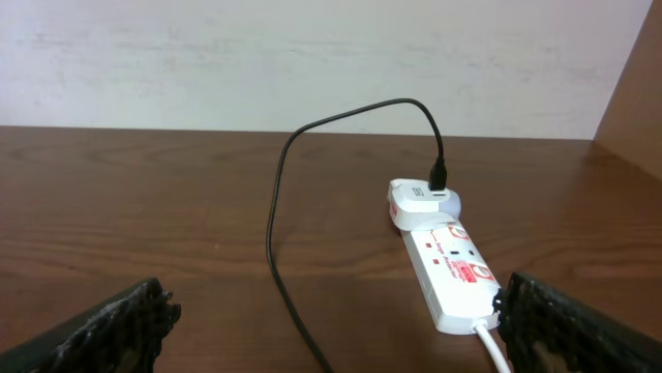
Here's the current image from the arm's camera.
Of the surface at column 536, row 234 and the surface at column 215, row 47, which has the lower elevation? surface at column 536, row 234
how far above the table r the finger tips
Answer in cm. 16.4
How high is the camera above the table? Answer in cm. 24.4
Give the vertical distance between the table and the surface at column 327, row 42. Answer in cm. 15.4
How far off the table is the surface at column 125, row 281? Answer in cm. 0.0
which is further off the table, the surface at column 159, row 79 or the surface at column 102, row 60 surface at column 102, row 60
